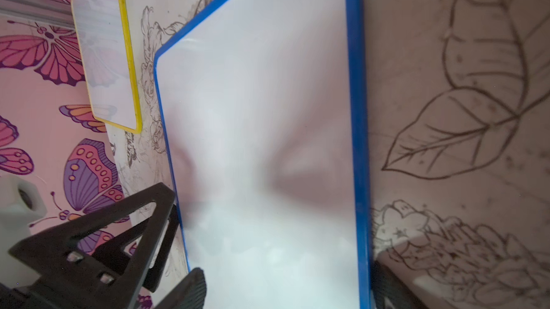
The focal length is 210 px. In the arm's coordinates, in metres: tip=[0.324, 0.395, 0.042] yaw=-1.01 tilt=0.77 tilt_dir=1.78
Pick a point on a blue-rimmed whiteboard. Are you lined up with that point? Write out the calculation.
Blue-rimmed whiteboard: at (261, 68)
Where the gripper would land if lowered straight down: (324, 250)
Error right in the picture ≈ -0.044 m
Error up in the picture ≈ 0.093 m
Picture right, in the arm's axes = (cos(yaw), sin(yaw)) = (cos(-1.01), sin(-1.01)) = (0.532, -0.847)
Picture up, in the arm's axes = (-sin(yaw), cos(yaw)) = (0.847, 0.532)
Move = error right × picture right + error up × picture up = -0.044 × (0.532, -0.847) + 0.093 × (0.847, 0.532) = (0.055, 0.087) m
Target = tip + move = (0.324, 0.395) + (0.055, 0.087) = (0.379, 0.482) m
Distance to move = √(0.055² + 0.087²) = 0.103 m
Lined up (within 0.02 m)? 0.103 ≥ 0.02, so no
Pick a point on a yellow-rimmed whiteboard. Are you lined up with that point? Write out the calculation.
Yellow-rimmed whiteboard: at (98, 5)
Where the gripper would land if lowered straight down: (324, 250)
Error right in the picture ≈ -0.375 m
Error up in the picture ≈ 0.208 m
Picture right, in the arm's axes = (cos(yaw), sin(yaw)) = (cos(-1.01), sin(-1.01)) = (0.532, -0.847)
Picture up, in the arm's axes = (-sin(yaw), cos(yaw)) = (0.847, 0.532)
Move = error right × picture right + error up × picture up = -0.375 × (0.532, -0.847) + 0.208 × (0.847, 0.532) = (-0.023, 0.428) m
Target = tip + move = (0.324, 0.395) + (-0.023, 0.428) = (0.301, 0.823) m
Distance to move = √((-0.023)² + 0.428²) = 0.429 m
Lined up (within 0.02 m)? 0.429 ≥ 0.02, so no
